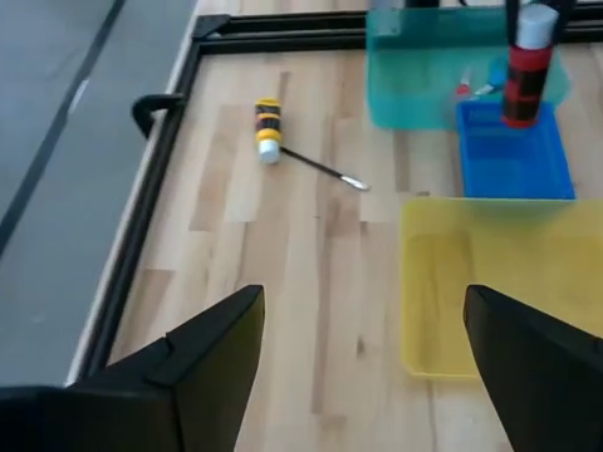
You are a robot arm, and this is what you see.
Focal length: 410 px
Camera distance of the point at <251, 26>?
Answer: approx. 27.8 inches
What's the distance to the thin brush at pixel <322, 167> from the camera position?
Answer: approx. 21.6 inches
For the point at <255, 86> and the little red paint bottle at pixel <525, 75>, whose distance to the camera is larger?
Answer: the point at <255, 86>
